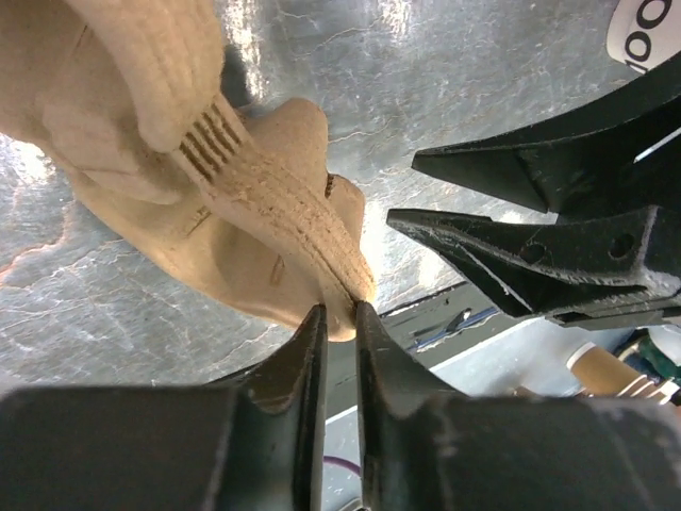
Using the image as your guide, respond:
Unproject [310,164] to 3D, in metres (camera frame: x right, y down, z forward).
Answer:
(-0.012, -0.030, 0.134)

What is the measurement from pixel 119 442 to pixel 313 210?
99 mm

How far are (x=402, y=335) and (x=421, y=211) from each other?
20.8 cm

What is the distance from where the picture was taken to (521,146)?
17.1cm

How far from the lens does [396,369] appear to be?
8.7cm

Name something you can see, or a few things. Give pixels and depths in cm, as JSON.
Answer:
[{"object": "carrier", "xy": [266, 202], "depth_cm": 11.6}]

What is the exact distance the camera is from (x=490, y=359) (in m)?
0.526

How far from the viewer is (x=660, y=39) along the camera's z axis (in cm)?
24.8

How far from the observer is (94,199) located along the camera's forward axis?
14.8cm

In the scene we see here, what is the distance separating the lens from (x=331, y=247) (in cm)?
13.2

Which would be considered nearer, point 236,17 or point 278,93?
point 236,17

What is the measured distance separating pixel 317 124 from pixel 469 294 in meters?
0.294

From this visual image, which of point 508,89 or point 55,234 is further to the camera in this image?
point 508,89

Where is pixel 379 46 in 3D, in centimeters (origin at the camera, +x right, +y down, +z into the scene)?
(1.6, -10.1, 19.9)

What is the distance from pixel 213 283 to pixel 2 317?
101 mm

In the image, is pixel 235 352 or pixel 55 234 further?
pixel 235 352

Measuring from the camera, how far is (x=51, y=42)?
112 mm

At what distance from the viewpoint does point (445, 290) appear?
371mm
